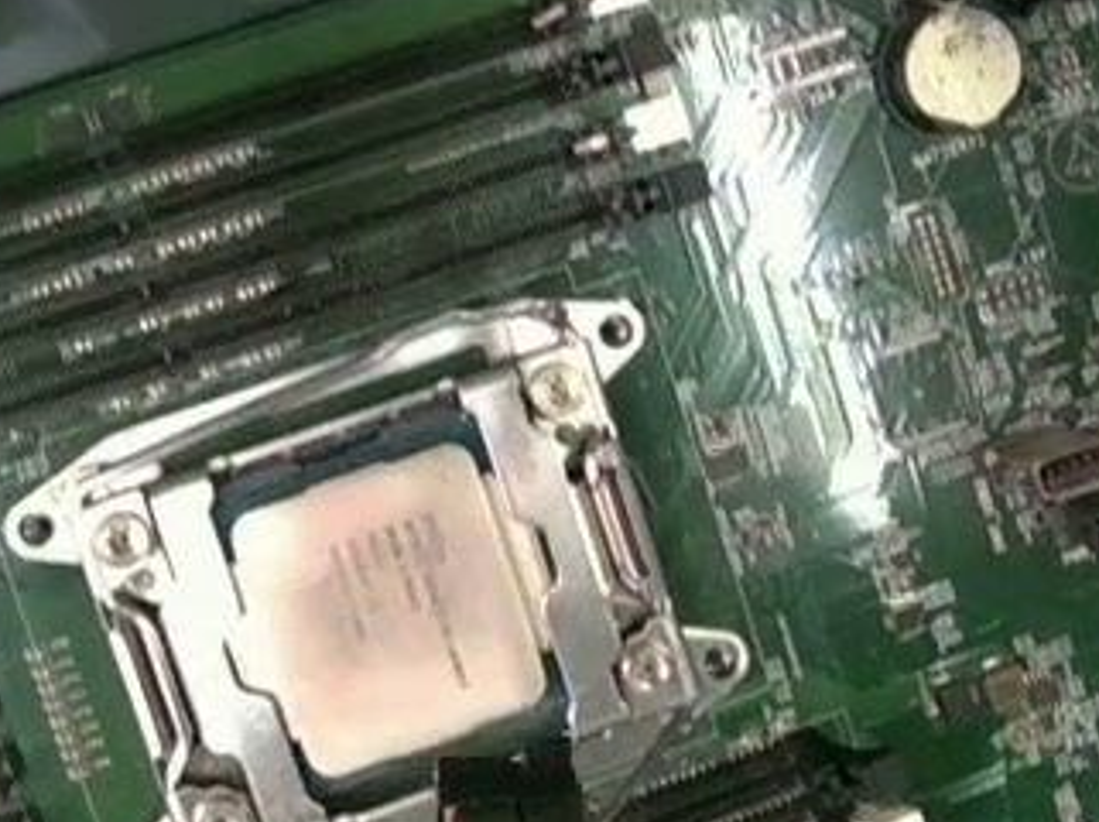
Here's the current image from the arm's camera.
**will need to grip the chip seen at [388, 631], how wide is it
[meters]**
Best guess: 0.044 m.

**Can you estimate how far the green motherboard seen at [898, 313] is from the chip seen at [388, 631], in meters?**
Around 0.097 m.

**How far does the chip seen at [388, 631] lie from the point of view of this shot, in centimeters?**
Depth: 20.5 cm.

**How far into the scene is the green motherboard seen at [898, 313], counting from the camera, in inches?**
The camera is 8.7 in from the green motherboard seen at [898, 313].

